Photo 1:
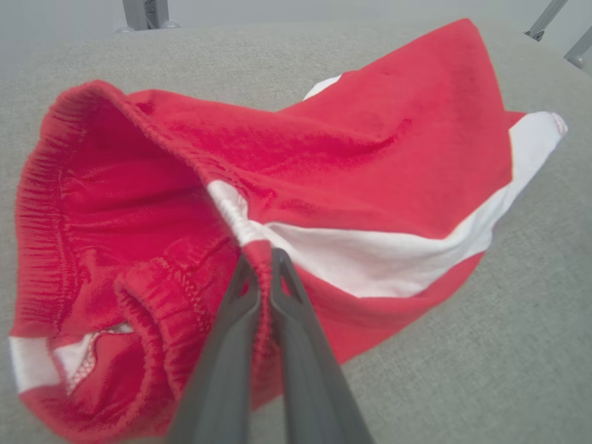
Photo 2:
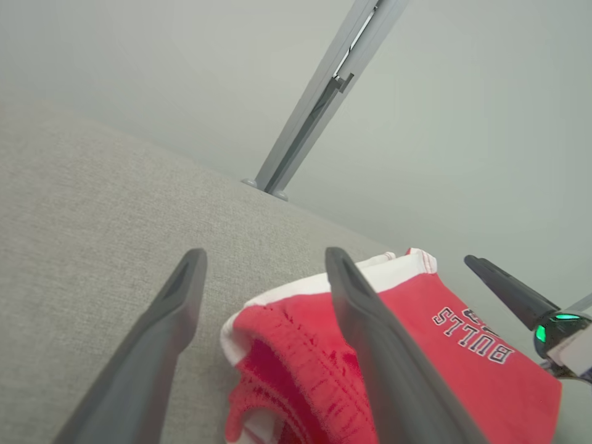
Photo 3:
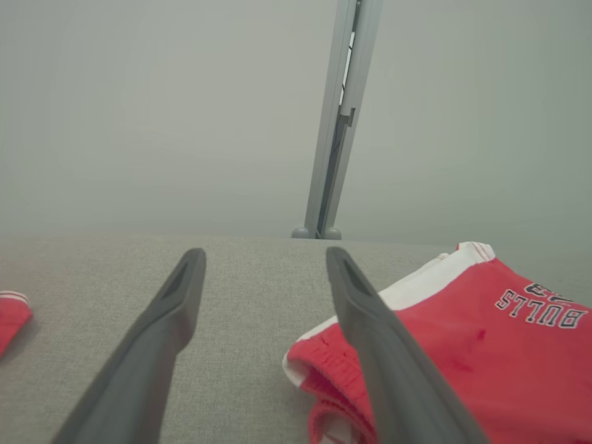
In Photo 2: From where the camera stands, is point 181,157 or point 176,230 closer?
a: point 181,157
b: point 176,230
b: point 176,230

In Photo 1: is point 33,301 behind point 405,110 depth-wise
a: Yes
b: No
b: No

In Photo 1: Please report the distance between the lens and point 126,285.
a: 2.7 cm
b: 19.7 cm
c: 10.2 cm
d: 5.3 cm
c: 10.2 cm

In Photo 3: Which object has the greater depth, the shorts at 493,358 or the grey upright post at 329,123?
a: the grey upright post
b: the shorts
a: the grey upright post

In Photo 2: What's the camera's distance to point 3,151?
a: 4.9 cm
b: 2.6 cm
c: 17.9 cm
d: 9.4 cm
c: 17.9 cm

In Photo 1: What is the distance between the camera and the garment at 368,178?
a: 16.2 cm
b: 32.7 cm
a: 16.2 cm

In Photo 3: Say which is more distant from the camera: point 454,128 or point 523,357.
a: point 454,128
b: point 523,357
a: point 454,128

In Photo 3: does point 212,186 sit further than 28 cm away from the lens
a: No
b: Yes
b: Yes

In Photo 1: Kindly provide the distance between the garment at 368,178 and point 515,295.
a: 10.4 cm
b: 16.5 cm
a: 10.4 cm

